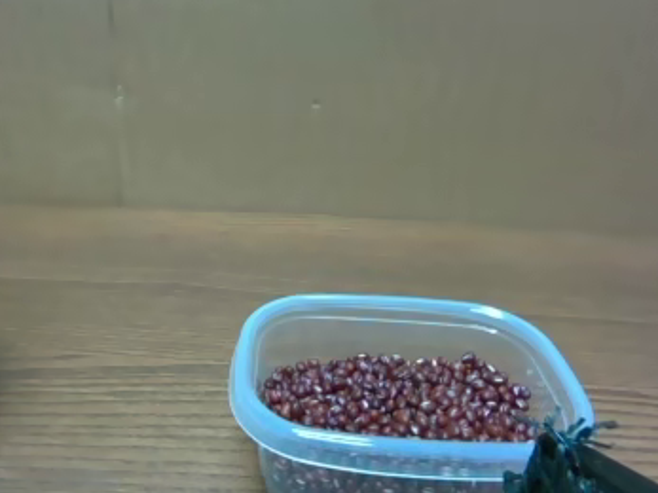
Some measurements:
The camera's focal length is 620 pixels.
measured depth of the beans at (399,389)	33.3cm
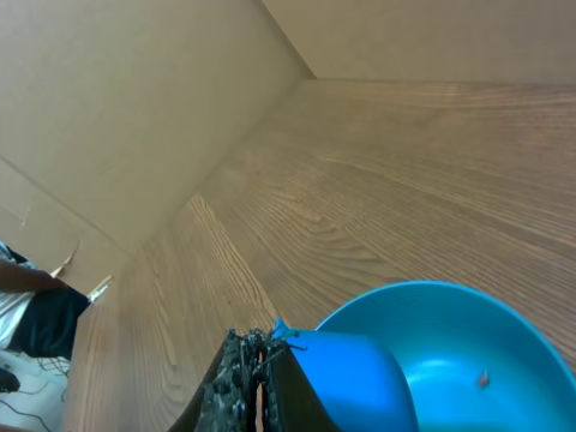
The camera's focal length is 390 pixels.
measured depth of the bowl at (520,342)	20.8cm
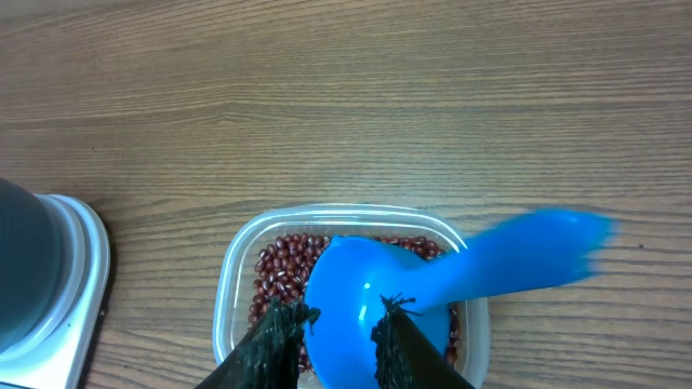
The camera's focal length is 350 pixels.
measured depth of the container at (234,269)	22.4cm
